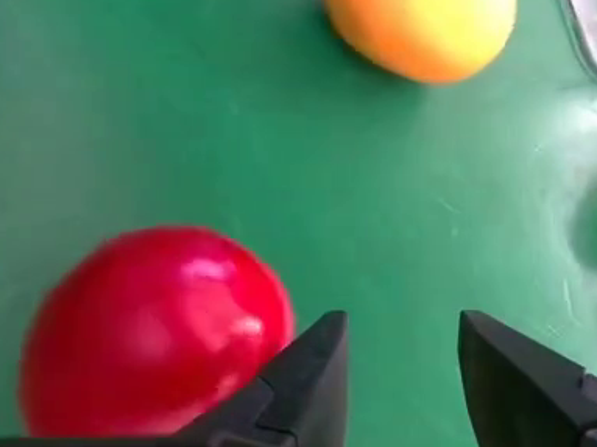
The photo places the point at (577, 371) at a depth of 3 inches.
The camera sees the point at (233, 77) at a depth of 8 inches.
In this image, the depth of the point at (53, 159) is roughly 7 inches.
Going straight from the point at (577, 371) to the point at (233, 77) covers 6 inches.
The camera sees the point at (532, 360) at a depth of 3 inches.
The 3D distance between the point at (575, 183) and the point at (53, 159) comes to 9 inches.
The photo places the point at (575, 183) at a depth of 10 inches.
